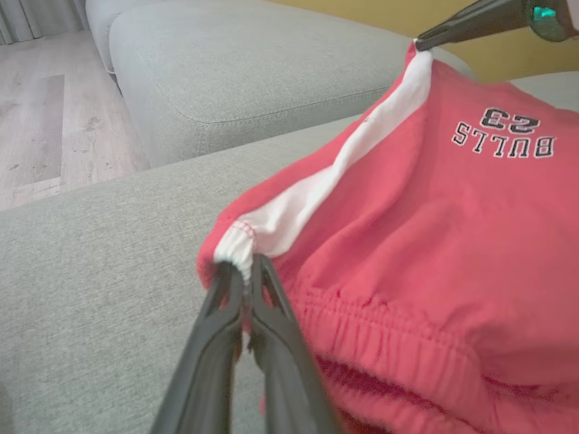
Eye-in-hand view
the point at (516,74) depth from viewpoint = 25.8 inches
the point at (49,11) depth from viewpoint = 99.4 inches
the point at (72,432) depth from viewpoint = 4.3 inches
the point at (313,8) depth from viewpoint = 42.9 inches
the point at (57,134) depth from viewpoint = 45.5 inches
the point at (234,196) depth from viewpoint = 9.1 inches
